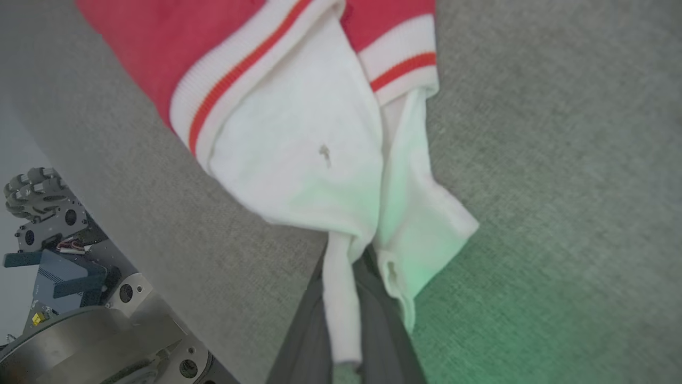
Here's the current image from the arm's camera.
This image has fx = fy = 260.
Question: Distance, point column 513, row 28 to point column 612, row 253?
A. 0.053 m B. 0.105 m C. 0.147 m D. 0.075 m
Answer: D

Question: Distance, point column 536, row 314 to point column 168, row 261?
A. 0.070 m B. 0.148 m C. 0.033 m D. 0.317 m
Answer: B

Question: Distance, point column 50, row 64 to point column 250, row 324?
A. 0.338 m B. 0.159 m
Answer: B

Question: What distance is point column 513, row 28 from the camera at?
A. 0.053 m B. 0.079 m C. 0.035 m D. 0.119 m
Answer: B

